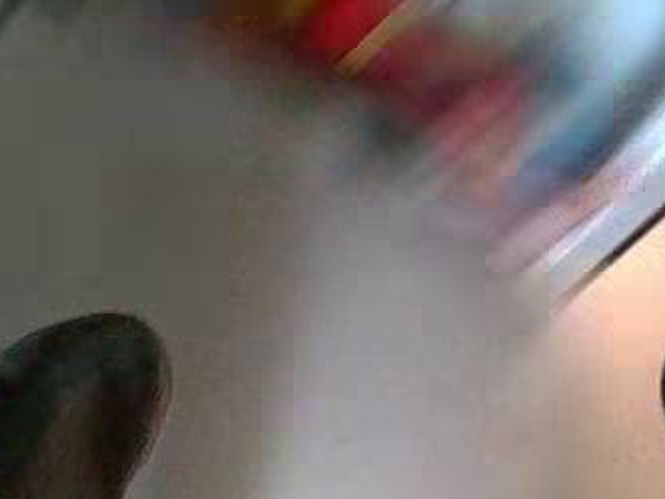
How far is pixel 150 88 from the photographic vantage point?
0.86 metres

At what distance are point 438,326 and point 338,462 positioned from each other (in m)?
0.16

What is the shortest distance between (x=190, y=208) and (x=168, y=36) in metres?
0.21

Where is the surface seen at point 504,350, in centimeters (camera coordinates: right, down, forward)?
(16.9, 10.0, 78.2)

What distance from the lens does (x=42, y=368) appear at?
79mm

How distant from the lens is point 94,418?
3.20 inches

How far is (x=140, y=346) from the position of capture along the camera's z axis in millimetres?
97

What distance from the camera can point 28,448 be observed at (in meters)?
0.07

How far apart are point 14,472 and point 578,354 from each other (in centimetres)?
77.9

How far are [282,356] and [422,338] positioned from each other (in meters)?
0.14

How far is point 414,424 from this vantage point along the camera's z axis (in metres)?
0.75

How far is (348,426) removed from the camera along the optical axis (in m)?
0.75

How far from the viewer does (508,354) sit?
0.78 m

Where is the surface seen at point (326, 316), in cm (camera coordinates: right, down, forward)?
(-0.5, 6.6, 78.0)

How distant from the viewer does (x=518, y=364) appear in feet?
2.56

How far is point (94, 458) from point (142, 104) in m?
0.81

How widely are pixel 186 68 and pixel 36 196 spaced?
0.21 meters

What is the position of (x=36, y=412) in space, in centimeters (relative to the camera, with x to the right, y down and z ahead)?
(-2.6, 1.5, 7.1)
